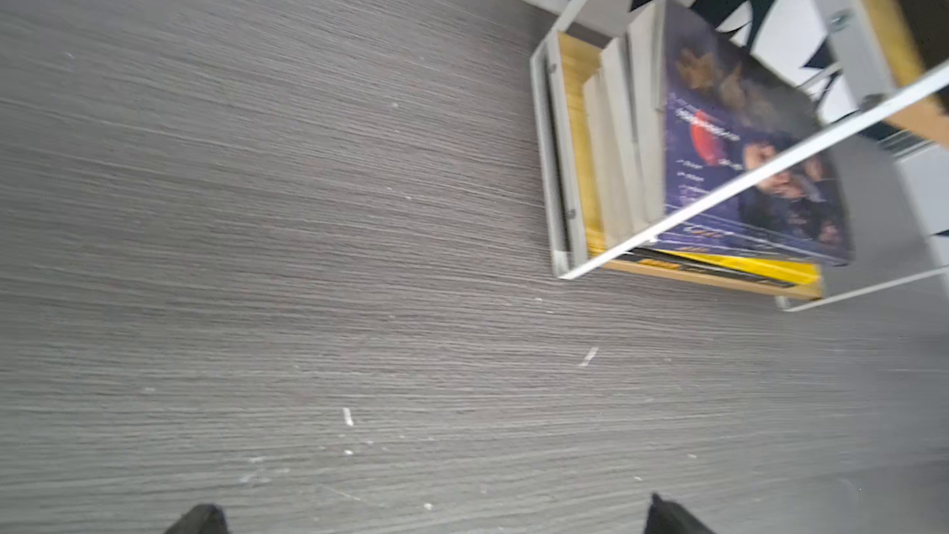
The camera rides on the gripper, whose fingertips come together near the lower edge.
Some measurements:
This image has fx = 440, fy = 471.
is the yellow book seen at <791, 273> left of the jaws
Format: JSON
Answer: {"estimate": false}
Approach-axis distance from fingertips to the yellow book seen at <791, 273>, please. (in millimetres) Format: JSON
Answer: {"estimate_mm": 268}
